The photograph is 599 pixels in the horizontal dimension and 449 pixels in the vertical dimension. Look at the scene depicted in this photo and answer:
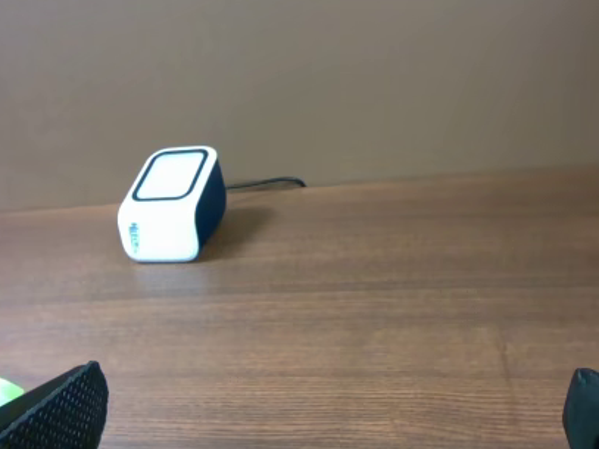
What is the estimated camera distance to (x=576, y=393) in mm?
88

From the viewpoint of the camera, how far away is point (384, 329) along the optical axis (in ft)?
1.204

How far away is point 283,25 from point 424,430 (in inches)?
17.40

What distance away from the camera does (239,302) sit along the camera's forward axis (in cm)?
43.1

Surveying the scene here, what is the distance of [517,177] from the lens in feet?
1.812

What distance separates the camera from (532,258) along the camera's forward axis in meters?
0.411

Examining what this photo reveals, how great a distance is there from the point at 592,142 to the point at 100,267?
0.586 metres

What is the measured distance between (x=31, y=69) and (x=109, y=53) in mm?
108

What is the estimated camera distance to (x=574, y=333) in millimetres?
325

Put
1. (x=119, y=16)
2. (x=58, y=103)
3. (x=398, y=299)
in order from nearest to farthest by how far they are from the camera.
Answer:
(x=398, y=299)
(x=119, y=16)
(x=58, y=103)

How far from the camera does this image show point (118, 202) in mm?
691

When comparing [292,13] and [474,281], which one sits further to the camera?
[292,13]

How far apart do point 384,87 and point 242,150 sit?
0.199m

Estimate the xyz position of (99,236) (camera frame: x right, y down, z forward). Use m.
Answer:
(-0.243, 0.014, 0.603)

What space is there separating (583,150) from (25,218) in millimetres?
744

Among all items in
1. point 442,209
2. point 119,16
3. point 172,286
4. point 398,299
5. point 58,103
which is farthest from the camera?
point 58,103

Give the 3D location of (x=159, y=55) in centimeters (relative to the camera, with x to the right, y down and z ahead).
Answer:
(-16.5, -20.2, 57.7)

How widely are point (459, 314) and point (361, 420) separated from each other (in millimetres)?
121

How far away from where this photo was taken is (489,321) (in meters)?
0.352

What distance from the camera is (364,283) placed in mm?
422

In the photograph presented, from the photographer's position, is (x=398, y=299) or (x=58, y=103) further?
(x=58, y=103)

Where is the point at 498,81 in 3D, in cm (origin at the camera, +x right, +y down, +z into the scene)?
(23.0, -16.5, 53.0)

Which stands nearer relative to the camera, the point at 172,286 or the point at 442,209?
the point at 172,286
